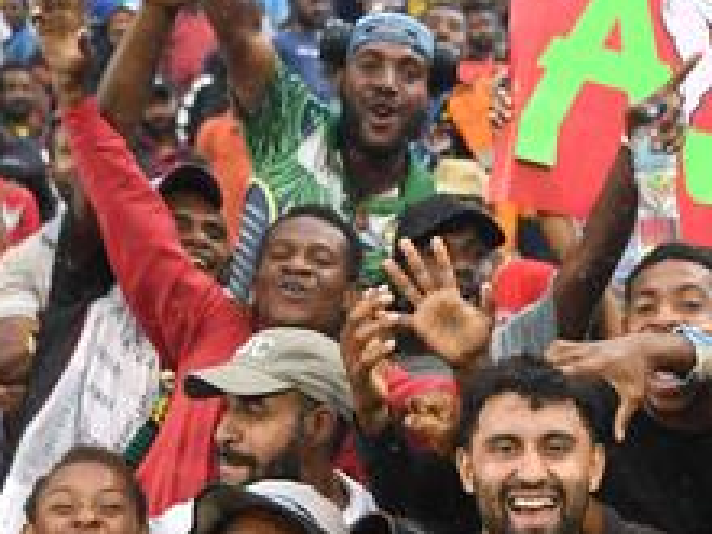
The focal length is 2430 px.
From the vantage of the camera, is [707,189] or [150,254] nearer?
[150,254]

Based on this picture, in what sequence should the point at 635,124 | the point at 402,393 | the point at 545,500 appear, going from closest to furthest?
1. the point at 545,500
2. the point at 402,393
3. the point at 635,124

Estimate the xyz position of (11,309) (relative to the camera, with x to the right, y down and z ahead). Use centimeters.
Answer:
(-90, 11, 645)

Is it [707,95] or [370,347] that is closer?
[370,347]

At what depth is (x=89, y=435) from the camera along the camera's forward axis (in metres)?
5.34

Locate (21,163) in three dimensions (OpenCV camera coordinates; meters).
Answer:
(-1.34, -0.41, 9.93)

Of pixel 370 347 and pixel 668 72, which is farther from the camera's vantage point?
pixel 668 72

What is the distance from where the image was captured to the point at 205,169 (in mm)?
5780

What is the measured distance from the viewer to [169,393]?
17.4 feet

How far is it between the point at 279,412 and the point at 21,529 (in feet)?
2.35

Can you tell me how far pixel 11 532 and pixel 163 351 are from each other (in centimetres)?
51

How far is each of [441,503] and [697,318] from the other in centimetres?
68

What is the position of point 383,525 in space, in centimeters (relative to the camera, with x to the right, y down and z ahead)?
(5, 47, 444)

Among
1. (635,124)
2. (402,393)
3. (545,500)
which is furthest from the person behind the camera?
(635,124)

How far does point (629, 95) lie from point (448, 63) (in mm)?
483

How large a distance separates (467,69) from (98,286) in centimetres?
447

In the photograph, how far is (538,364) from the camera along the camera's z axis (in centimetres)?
408

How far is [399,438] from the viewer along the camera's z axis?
4594mm

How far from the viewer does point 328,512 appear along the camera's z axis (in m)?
4.13

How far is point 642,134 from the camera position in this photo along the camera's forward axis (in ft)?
20.4

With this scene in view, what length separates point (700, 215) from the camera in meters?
6.12

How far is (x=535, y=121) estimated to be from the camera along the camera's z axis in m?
6.26

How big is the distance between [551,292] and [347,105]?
0.95 metres
